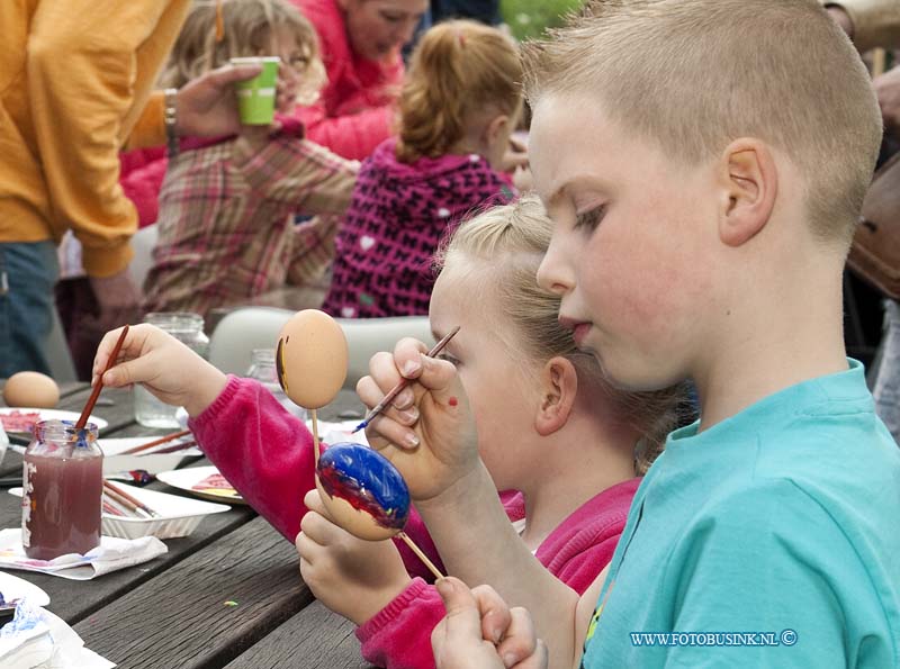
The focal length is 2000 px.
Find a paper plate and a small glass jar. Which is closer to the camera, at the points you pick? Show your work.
Paper plate: at (201, 484), depth ≈ 157.1 cm
Small glass jar: at (62, 490), depth ≈ 133.7 cm
Comparison: 133.7 < 157.1
Closer: small glass jar
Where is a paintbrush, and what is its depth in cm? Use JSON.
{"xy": [402, 385], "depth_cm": 117.9}
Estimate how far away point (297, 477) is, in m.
1.434
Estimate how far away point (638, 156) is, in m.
1.064
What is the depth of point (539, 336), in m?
1.436
